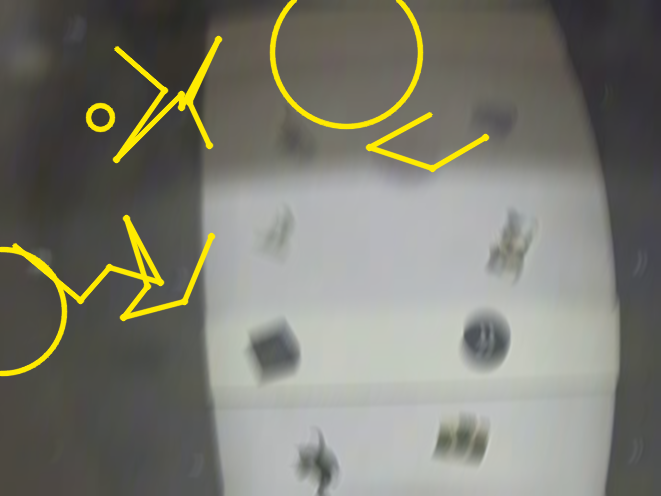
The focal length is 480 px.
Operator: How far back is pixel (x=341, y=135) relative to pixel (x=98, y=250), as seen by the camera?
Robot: 16.5 centimeters, approximately.
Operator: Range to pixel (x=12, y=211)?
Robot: The camera is 18.8 centimeters from pixel (x=12, y=211).
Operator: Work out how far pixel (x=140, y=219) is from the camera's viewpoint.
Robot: Roughly 30.7 centimeters.
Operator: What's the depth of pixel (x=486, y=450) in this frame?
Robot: Roughly 33.0 centimeters.
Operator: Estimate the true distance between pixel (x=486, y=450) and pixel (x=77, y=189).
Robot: Around 35.2 centimeters, point to point.
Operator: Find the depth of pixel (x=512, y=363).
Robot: It's roughly 34.6 centimeters from the lens.
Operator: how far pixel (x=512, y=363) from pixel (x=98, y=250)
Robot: Looks like 30.5 centimeters.
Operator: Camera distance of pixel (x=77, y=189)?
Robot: Estimated at 24.1 centimeters.
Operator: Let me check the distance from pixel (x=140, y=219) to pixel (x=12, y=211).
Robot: My estimate is 12.0 centimeters.
